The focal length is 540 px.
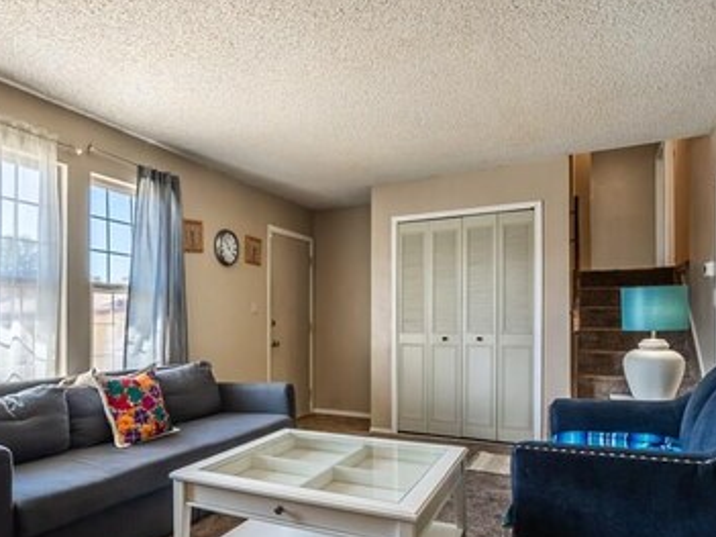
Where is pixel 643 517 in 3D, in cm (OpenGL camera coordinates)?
(84, -76, -176)

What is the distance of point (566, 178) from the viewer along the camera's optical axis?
4702mm

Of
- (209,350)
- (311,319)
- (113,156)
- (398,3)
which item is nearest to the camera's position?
(398,3)

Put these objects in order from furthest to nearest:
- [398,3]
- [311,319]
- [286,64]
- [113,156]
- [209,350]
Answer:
[311,319]
[209,350]
[113,156]
[286,64]
[398,3]

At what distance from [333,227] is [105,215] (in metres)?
3.11

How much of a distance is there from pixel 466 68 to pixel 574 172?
8.15 ft

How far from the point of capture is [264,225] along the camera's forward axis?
17.5ft

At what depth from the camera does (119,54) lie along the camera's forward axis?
258cm

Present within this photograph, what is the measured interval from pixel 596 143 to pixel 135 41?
3400mm

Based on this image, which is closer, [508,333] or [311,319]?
[508,333]

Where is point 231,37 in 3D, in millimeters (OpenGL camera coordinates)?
(-605, 1053, -2516)

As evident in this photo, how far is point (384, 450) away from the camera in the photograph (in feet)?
8.26

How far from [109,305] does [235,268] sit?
1.51 m

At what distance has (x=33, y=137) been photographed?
2867 mm

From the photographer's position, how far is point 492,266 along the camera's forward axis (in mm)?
4874

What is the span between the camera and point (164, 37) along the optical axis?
2.47 metres

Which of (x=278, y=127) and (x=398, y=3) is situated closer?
(x=398, y=3)

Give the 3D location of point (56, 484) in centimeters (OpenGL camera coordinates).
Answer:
(-117, -84, -186)

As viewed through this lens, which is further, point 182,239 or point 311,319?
point 311,319

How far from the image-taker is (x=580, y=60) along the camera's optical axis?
3055 millimetres

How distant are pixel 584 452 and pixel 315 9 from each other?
1966 millimetres

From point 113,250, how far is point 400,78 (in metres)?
2.15

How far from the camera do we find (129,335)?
347 centimetres
